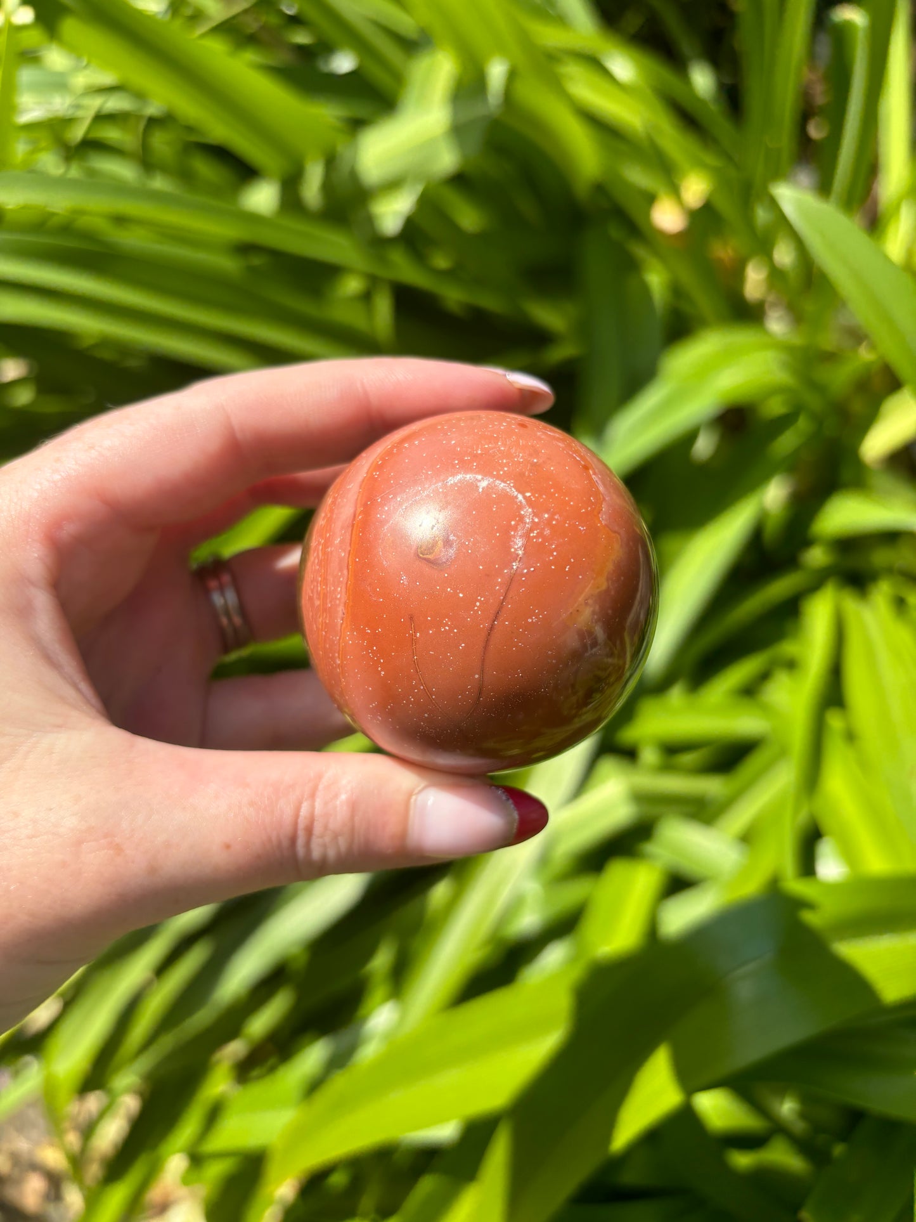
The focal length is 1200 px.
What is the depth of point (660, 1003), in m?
0.25
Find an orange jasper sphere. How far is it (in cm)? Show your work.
Pixel: (477, 590)
Opposite edges: (457, 771), (496, 412)
Apparent size = sqrt((496 - 457)^2 + (771 - 412)^2) = 361 px
Real size: about 6.0 cm
Distance = focal length * real size / apparent size = 1200 * 6.0 / 361 = 19.9 cm
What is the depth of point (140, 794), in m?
0.21
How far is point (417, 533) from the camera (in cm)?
19.6
